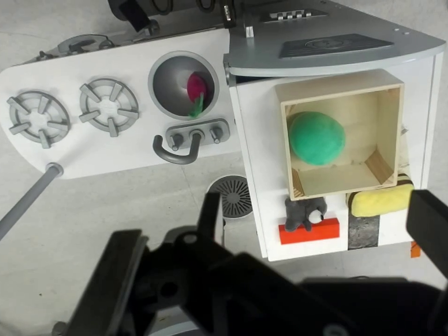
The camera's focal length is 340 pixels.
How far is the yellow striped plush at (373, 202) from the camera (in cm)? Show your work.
Real size ≈ 8.8 cm
Endpoints: (350, 211), (413, 187)
Size in the image = √((413 - 350)² + (211 - 187)²) = 67 px
Depth = focal length · real size / size in the image = 340 · 8.8 / 67 = 44.7 cm
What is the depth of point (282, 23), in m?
0.635
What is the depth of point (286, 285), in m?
0.086
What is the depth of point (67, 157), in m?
0.867
